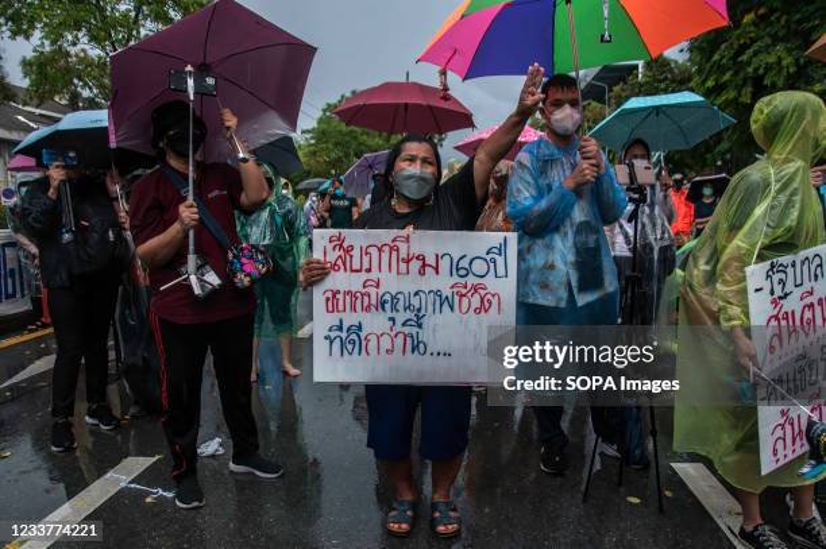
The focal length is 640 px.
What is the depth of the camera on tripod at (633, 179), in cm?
352.2
